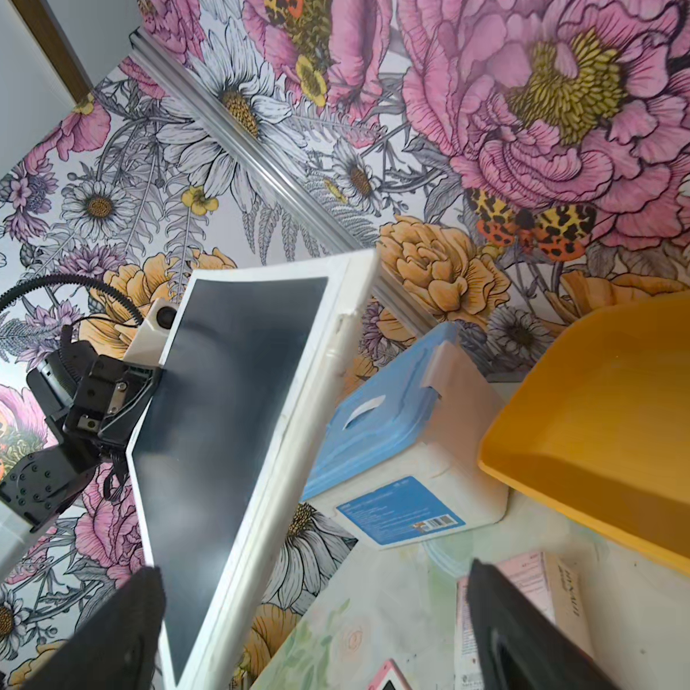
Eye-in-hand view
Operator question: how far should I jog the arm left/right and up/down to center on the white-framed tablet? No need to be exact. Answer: Shift 23 millimetres left and 26 millimetres up.
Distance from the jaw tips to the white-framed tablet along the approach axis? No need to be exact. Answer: Roughly 91 millimetres.
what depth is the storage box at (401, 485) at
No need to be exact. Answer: Roughly 512 millimetres.
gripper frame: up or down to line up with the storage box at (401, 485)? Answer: Shift down.
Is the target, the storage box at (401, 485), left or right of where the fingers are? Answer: Confirmed: right.
